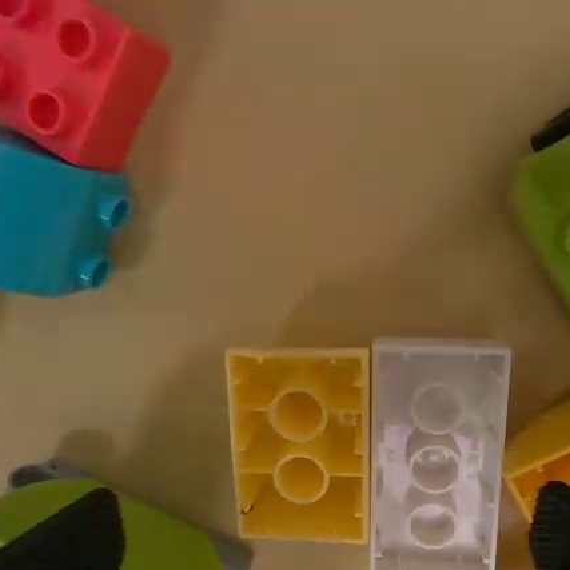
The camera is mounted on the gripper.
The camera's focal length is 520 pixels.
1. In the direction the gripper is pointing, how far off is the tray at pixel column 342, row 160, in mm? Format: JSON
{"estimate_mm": 63}
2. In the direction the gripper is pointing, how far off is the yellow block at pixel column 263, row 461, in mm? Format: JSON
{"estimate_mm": 30}
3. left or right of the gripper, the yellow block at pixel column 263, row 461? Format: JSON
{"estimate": "left"}
